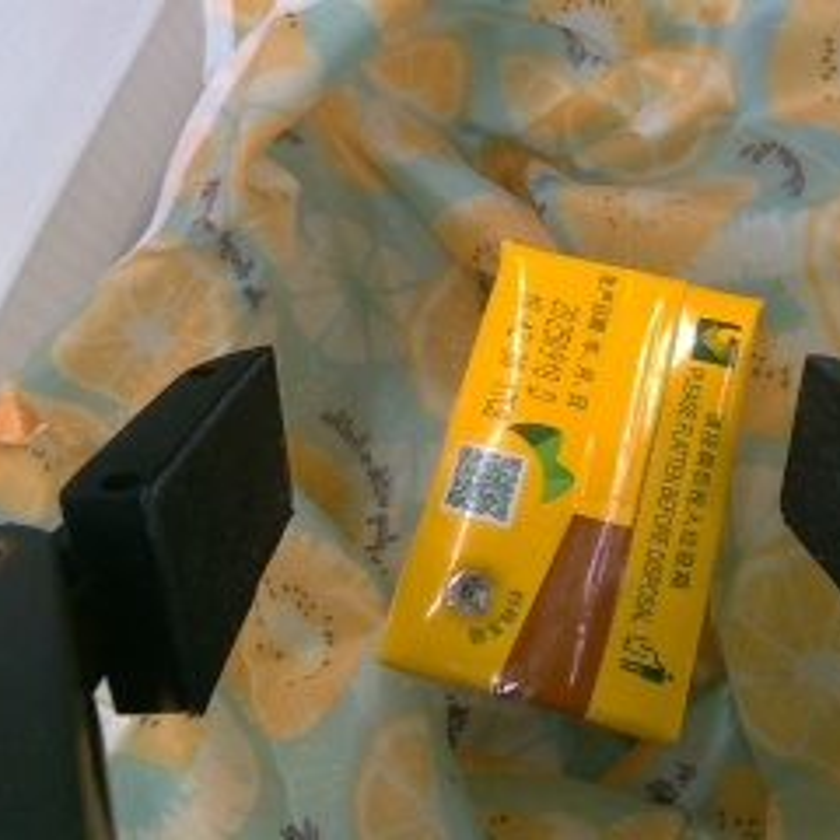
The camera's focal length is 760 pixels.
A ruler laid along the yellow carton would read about 2.4 inches.
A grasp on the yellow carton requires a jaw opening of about 1.5 inches.
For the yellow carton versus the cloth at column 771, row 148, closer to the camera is the yellow carton.
